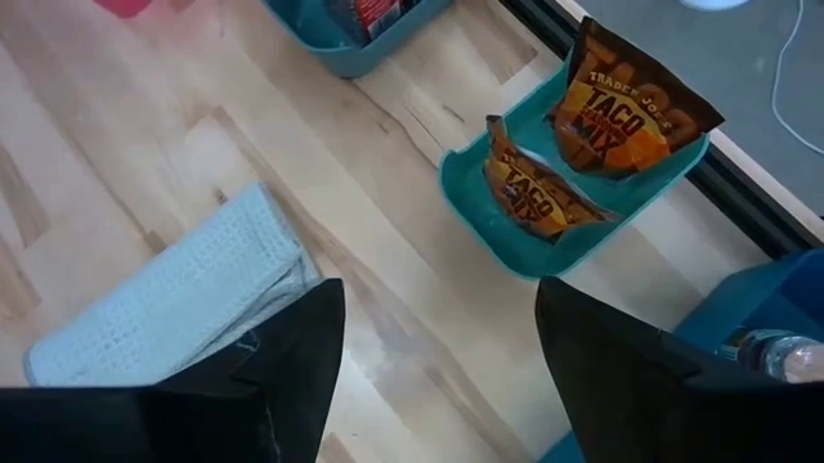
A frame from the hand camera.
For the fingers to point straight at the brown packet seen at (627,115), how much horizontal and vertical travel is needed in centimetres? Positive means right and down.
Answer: (+11.0, -3.4)
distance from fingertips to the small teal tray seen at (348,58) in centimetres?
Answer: 24.8
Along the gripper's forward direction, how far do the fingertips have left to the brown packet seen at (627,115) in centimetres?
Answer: 14.3
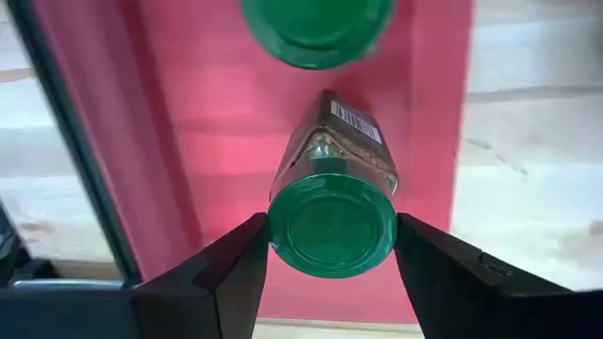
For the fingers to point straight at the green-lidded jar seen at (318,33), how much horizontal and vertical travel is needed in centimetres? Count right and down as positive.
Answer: (-0.6, -6.3)
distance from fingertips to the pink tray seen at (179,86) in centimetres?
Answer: 15.9
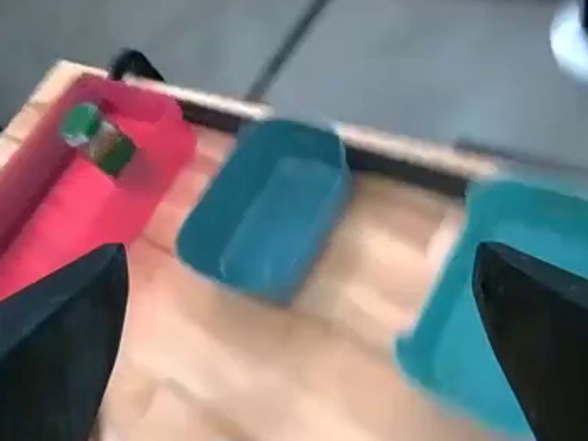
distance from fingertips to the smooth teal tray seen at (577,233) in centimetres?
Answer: 32.3
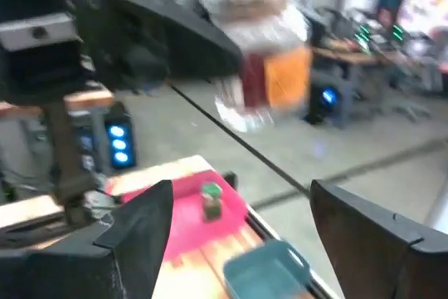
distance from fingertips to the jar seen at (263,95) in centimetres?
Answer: 4.1
